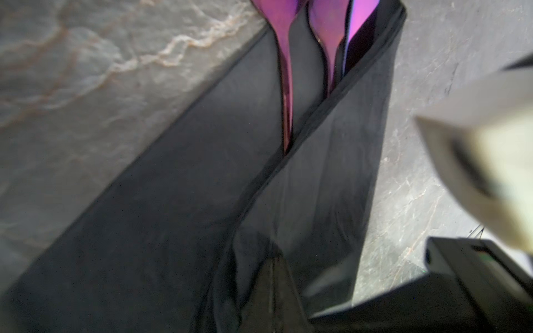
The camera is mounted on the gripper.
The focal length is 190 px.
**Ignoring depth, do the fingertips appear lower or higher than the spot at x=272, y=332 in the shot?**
Higher.

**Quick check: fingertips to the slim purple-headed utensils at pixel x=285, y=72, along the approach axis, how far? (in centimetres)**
2.2 centimetres.

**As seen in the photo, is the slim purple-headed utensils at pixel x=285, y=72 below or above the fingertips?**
Above.

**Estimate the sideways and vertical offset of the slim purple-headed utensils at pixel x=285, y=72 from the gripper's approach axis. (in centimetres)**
0.7 centimetres to the right, 8.4 centimetres up.

